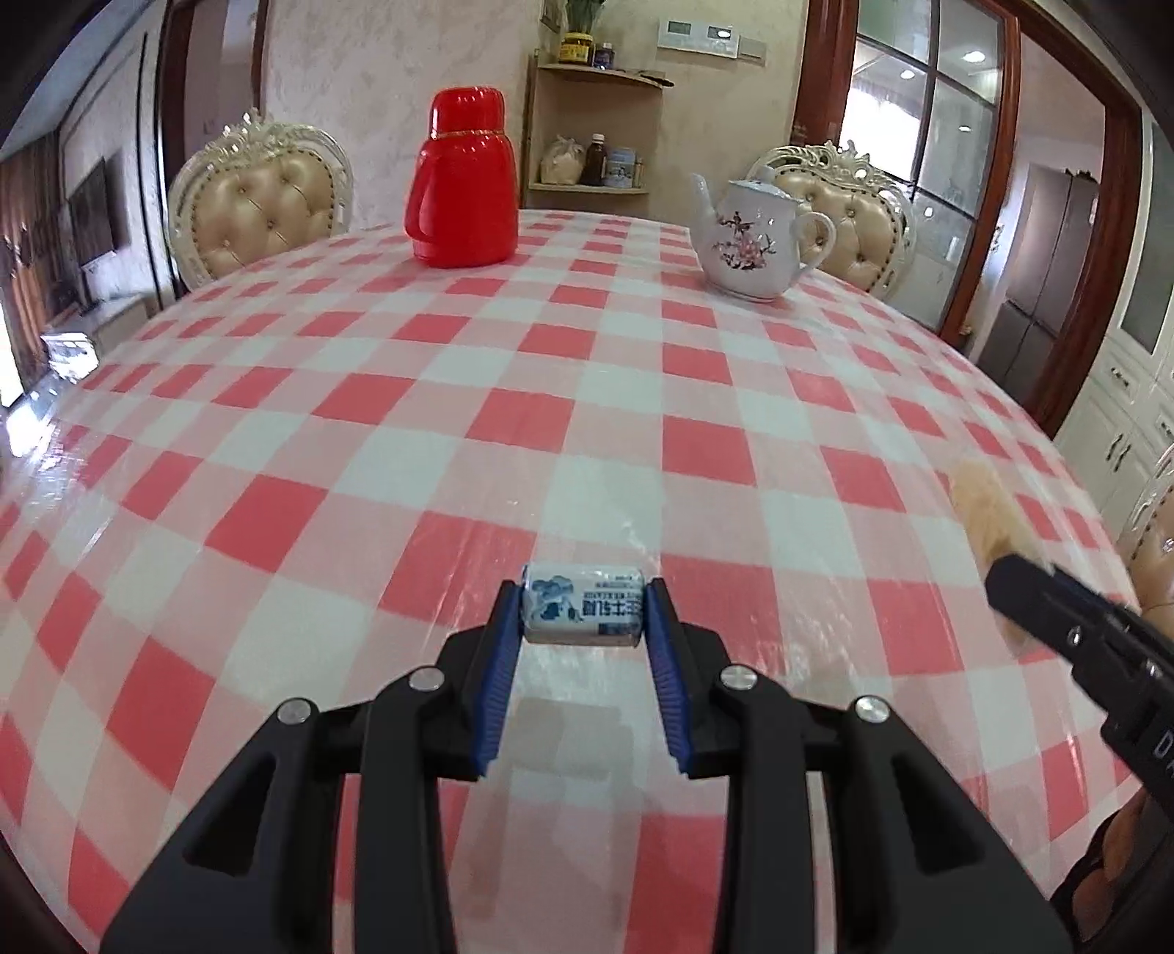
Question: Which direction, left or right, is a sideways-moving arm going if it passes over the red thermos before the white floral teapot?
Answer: right

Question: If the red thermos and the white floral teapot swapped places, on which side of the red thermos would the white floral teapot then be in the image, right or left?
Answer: left

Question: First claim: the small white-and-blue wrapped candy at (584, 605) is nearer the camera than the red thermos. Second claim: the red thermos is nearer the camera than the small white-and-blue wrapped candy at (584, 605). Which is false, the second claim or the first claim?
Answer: the second claim

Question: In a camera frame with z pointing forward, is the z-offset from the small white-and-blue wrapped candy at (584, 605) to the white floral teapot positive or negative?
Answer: positive

